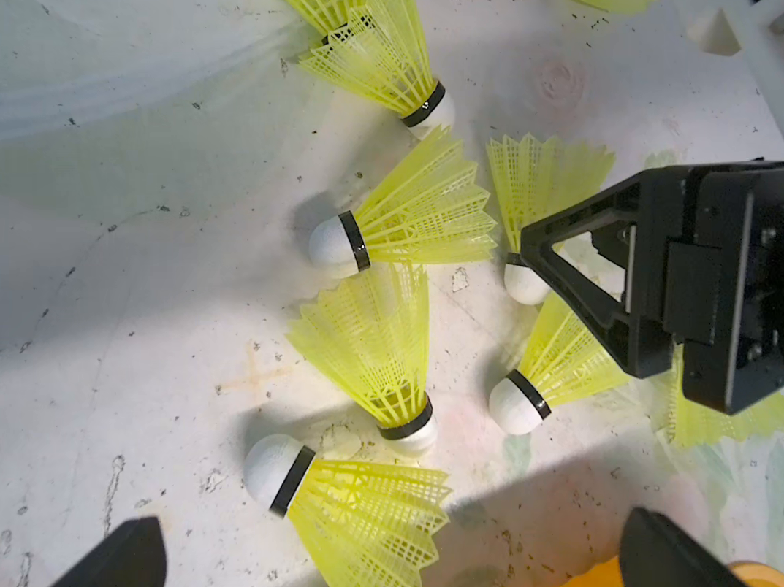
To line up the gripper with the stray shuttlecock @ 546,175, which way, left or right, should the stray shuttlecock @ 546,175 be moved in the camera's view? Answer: left
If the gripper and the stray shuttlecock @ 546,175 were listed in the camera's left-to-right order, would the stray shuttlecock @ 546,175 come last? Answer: yes
